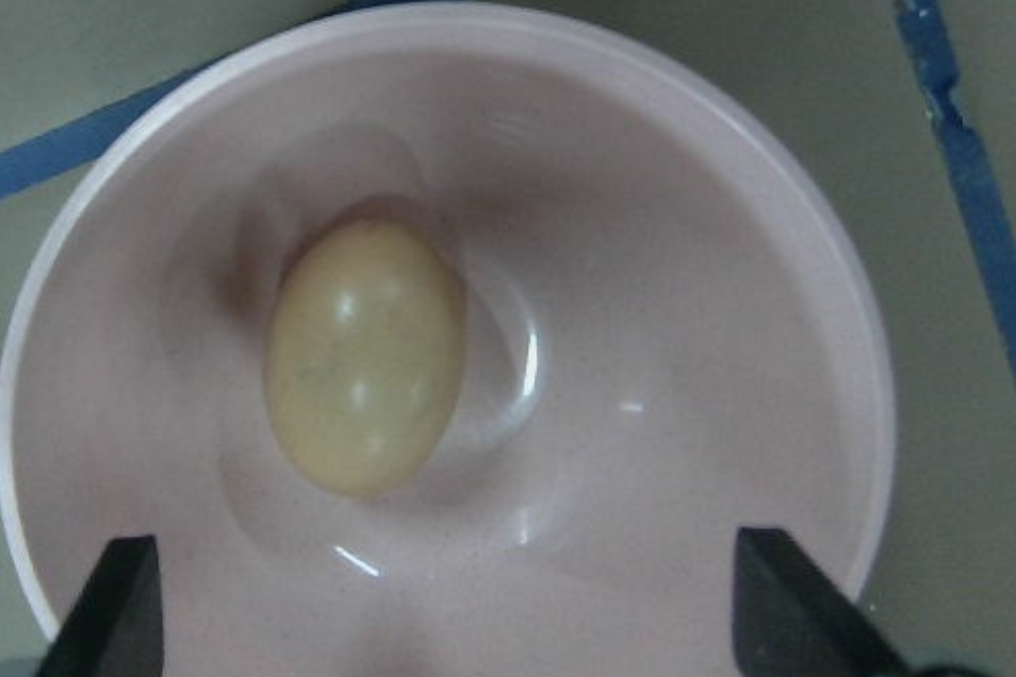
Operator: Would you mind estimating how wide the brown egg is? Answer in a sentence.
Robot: The true width of the brown egg is 0.041 m.
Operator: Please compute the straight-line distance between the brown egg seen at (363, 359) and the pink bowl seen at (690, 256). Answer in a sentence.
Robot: The actual distance between the brown egg and the pink bowl is close to 0.072 m.
